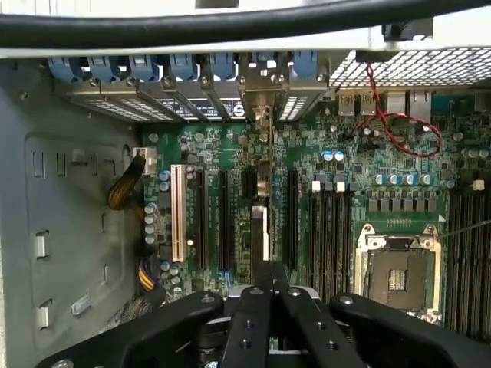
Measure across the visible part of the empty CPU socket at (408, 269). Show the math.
Actual size ≈ 7.6 cm
Endpoints: (356, 269), (440, 270)
Size in the image = sqrt((440 - 356)^2 + (270 - 269)^2) = 84 px
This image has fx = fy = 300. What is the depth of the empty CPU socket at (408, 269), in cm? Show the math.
Distance = focal length * actual size / size in the image = 300 * 7.6 / 84 = 27.1 cm
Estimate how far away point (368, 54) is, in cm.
13.1
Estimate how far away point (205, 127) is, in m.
0.272
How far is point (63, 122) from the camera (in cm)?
17.3
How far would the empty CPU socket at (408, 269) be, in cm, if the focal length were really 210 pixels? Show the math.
Distance = focal length * actual size / size in the image = 210 * 7.6 / 84 = 19.0 cm
